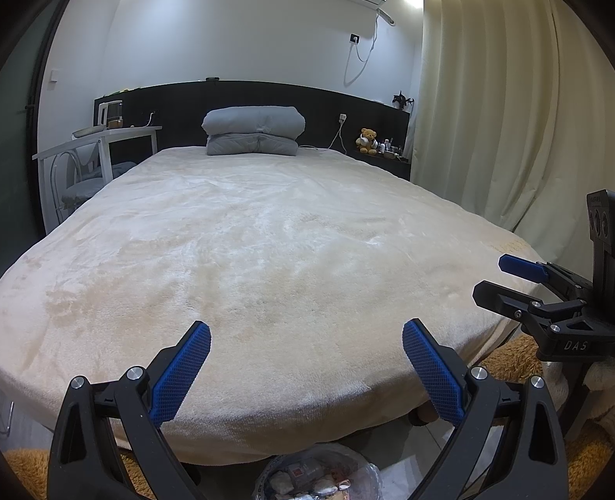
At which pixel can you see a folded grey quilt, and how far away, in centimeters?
(254, 129), 138.8 centimeters

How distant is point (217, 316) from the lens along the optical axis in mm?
238

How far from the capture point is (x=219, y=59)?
141.4cm

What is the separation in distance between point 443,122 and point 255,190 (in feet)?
5.961

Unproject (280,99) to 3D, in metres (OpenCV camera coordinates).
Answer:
(-0.223, -1.257, 1.723)

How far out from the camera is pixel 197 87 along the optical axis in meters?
1.456

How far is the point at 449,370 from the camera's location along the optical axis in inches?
2.68

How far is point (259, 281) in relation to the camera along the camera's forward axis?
287 mm

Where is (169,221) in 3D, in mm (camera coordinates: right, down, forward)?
(-265, -57, 405)

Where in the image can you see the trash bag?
(318, 478)

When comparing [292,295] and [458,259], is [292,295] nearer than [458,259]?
Yes

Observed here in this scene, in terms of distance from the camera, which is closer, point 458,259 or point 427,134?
point 458,259

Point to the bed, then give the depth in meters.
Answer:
(268, 246), 0.369 meters

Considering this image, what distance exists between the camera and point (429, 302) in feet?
1.016

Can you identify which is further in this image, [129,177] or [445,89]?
[445,89]

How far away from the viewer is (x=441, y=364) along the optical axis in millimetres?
73

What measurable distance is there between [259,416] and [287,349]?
7.6 cm

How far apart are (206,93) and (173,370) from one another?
208.1 centimetres

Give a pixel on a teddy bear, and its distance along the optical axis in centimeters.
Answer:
(368, 140), 202.1 centimeters

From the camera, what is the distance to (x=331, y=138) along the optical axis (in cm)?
200.5

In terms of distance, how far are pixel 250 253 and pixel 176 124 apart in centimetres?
185.4
